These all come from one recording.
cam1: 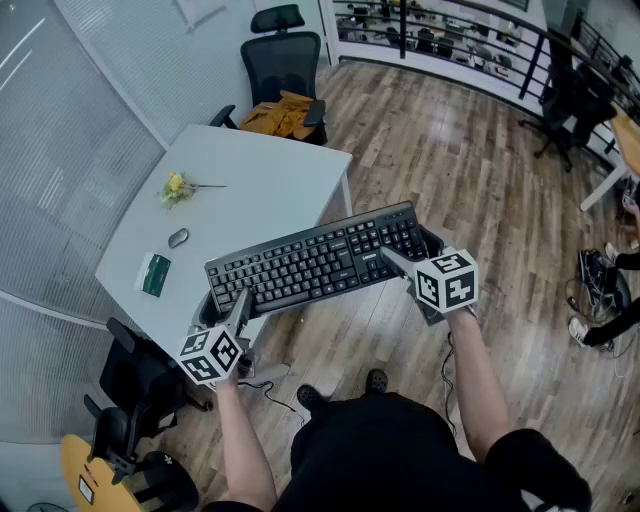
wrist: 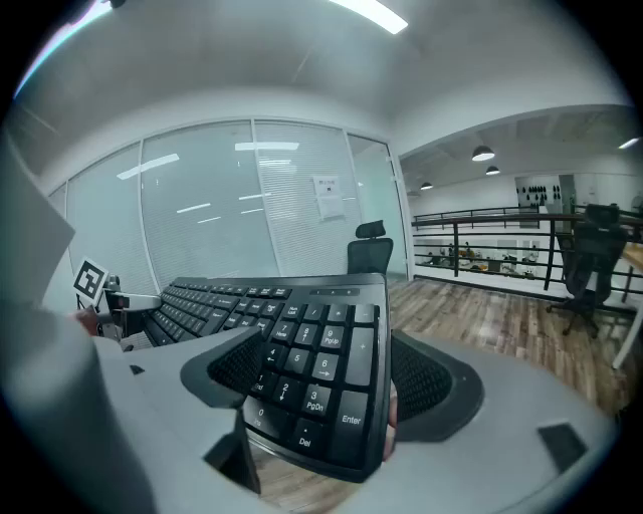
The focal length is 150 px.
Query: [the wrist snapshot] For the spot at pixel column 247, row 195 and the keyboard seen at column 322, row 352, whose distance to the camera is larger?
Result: the spot at pixel column 247, row 195
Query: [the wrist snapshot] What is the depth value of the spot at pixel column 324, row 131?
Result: 125cm
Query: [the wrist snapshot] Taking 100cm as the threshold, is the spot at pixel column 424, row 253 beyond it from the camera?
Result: yes
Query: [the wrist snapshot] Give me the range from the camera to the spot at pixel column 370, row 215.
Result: 177cm
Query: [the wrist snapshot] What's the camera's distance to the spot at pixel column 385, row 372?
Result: 6cm
